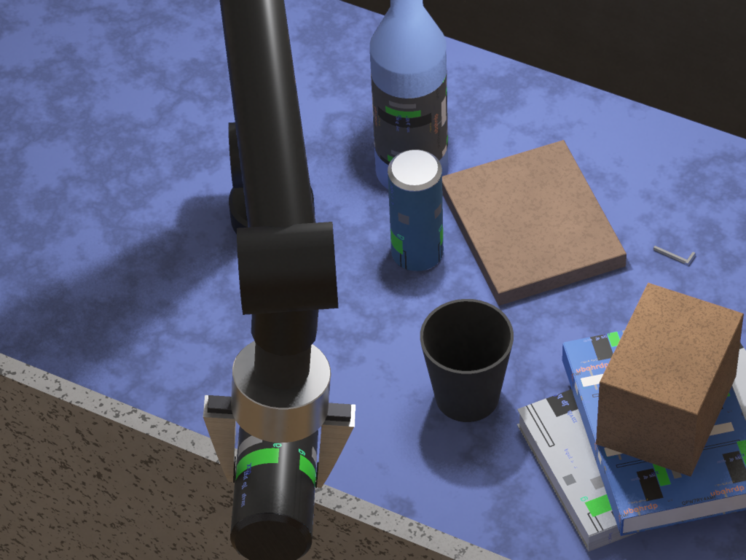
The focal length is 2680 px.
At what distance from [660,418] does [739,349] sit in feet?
0.430

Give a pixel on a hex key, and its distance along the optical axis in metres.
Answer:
(674, 256), 2.708 metres

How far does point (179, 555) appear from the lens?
2.465m

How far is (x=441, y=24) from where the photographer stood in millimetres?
3410

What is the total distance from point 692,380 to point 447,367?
28.8cm

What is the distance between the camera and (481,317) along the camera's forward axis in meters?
2.574

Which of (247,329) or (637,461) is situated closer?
(637,461)

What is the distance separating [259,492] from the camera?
215.0 centimetres

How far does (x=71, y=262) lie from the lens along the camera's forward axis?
273.5 cm

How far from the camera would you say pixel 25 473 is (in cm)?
248.8

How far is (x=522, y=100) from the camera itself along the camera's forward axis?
9.355 feet

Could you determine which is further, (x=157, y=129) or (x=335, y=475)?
(x=157, y=129)

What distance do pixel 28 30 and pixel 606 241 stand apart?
27.52 inches

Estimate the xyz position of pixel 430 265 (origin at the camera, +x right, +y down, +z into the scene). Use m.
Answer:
(0.058, -0.014, 2.706)

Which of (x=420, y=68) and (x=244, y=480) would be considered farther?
(x=420, y=68)

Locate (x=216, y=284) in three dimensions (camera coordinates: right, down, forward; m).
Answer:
(-0.158, 0.005, 2.711)

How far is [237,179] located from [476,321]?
11.15 inches

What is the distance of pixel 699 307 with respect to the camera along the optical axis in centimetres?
247.8
